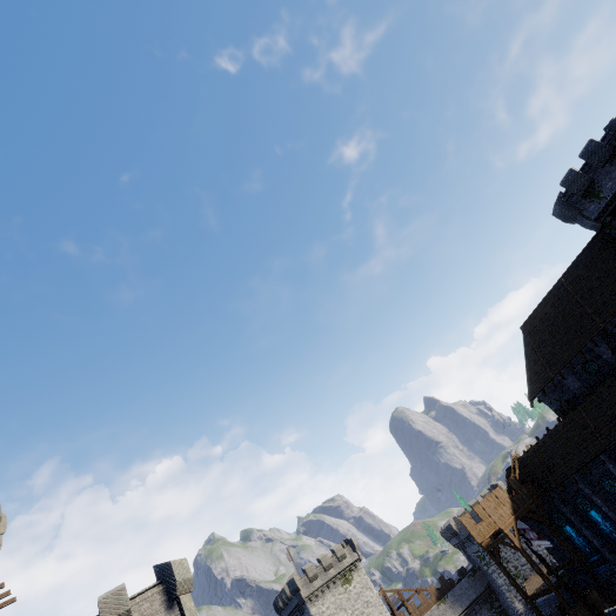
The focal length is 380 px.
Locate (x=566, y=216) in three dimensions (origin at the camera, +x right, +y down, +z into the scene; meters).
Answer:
(20.24, -7.09, 28.66)

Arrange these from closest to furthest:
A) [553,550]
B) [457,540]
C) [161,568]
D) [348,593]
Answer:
[161,568] → [553,550] → [348,593] → [457,540]

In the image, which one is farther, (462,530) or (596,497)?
(462,530)

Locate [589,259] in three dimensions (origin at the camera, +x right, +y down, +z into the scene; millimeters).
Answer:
(23486, -4024, 30376)

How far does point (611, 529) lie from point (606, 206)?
24.3 m

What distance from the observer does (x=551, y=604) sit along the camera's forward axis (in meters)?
31.6

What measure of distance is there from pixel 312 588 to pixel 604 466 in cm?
4105

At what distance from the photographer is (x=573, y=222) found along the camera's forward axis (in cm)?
2882

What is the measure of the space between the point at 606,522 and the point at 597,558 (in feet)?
11.0

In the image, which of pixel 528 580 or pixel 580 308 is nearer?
pixel 580 308

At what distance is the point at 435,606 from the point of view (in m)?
52.9

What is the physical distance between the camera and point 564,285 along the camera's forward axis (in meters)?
32.4

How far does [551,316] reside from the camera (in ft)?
109

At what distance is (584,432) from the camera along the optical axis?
28.4 m

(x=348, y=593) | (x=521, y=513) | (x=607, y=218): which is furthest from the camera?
(x=348, y=593)

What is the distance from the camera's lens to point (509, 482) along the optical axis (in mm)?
30529

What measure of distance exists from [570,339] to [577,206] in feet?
35.4

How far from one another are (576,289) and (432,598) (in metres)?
50.0

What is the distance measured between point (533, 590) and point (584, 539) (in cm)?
3188

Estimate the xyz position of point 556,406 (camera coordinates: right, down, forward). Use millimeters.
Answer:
(22026, 8692, 32226)

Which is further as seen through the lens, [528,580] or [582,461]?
[528,580]

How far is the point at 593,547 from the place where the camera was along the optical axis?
28.9m

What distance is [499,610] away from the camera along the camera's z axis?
2082 inches
